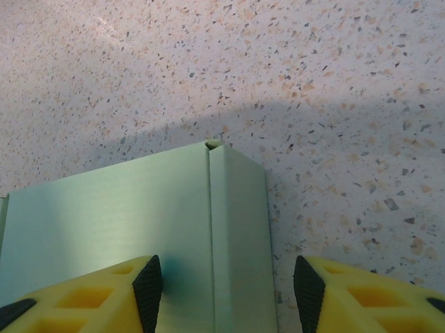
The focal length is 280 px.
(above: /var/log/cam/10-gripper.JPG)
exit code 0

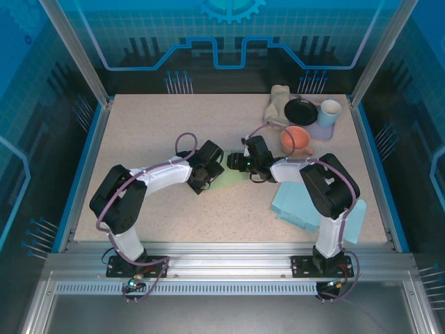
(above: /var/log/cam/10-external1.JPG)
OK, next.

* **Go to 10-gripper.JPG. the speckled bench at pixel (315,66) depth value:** 124mm
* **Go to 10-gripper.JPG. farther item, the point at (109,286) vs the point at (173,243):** the point at (173,243)
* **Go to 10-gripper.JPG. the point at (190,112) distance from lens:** 156mm
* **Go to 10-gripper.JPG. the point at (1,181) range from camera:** 259mm
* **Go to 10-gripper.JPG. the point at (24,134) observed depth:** 255mm
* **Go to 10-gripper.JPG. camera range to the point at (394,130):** 103mm
